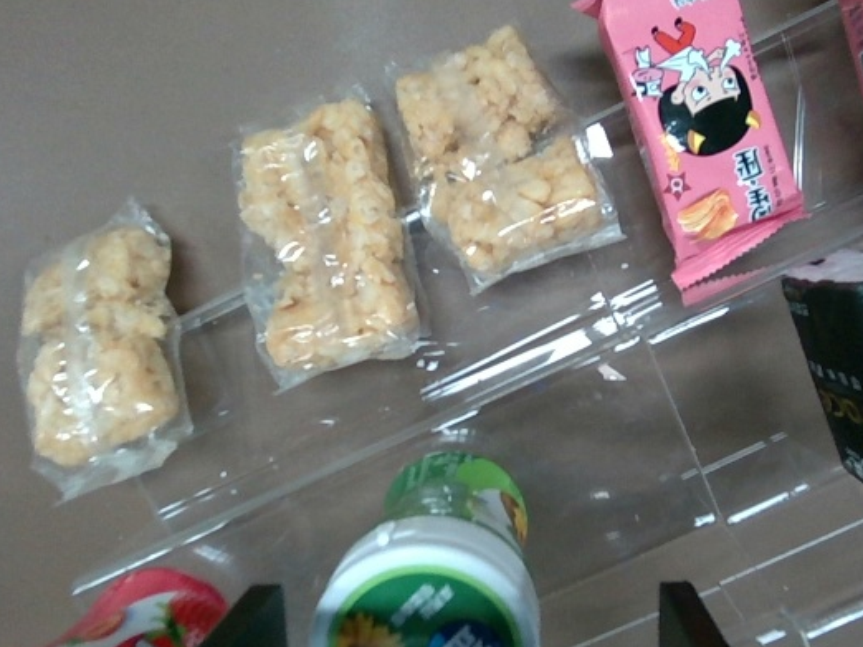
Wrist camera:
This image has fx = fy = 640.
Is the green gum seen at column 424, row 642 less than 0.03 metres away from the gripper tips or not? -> Yep.
